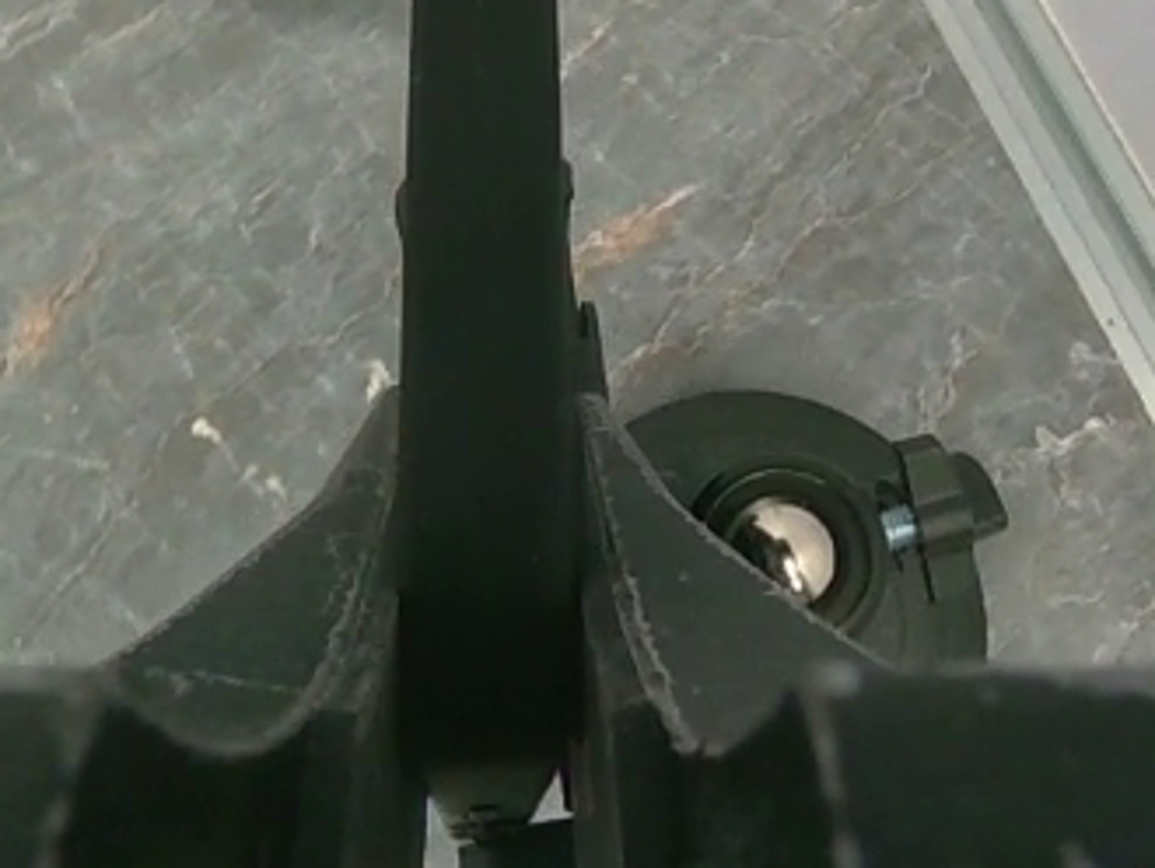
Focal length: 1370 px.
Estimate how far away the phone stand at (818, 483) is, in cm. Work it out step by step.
Actual size ≈ 8.4 cm
Edge pixels: (693, 397), (981, 596)
Size in pixels = √((981 - 693)² + (596 - 397)²) = 350 px
Depth = focal length × actual size / size in pixels = 1370 × 8.4 / 350 = 32.9 cm
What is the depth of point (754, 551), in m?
0.330
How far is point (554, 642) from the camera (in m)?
0.100
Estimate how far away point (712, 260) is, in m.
0.374
